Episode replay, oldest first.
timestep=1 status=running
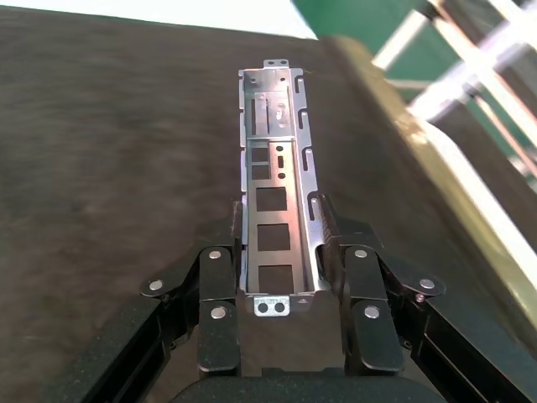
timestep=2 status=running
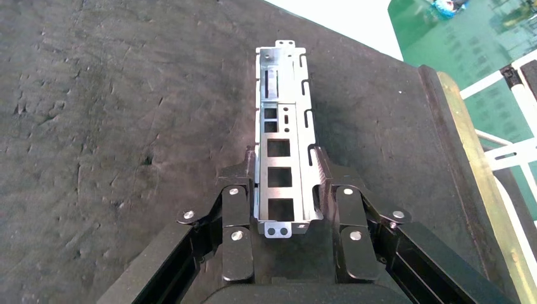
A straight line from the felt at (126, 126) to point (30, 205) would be 5.5 centimetres long.
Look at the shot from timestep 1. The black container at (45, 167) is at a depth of 20.8 centimetres.
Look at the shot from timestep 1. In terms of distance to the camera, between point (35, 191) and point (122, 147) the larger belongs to point (122, 147).
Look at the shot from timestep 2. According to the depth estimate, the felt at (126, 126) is 14.8 centimetres from the camera.
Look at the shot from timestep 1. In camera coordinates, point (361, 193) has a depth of 30.4 centimetres.
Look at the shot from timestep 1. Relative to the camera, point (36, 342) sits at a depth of 16.4 centimetres.
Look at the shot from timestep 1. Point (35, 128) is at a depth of 21.6 centimetres.
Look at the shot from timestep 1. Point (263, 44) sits 34.8 centimetres from the camera.
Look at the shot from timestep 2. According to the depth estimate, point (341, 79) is 24.2 centimetres from the camera.
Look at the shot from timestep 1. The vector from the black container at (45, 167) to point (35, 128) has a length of 2.8 centimetres.
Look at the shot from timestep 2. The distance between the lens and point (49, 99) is 13.6 centimetres.
